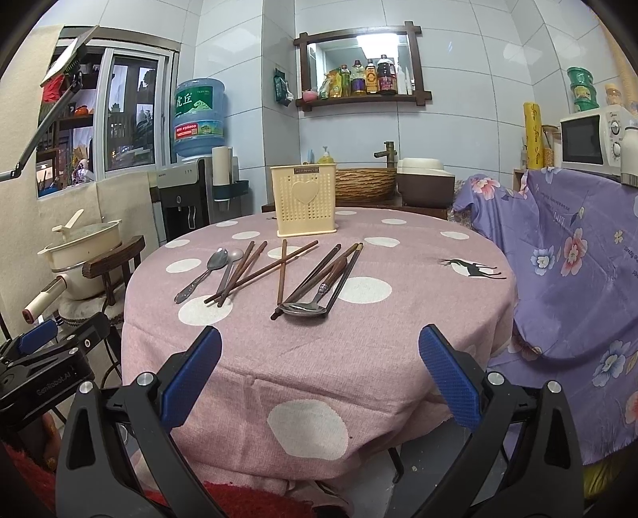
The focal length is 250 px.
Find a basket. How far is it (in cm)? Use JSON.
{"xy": [302, 189], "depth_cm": 50.2}
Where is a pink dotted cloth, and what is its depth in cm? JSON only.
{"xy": [300, 398], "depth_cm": 16.2}
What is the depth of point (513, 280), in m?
0.276
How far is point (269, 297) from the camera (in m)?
0.283
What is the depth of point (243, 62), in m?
0.901
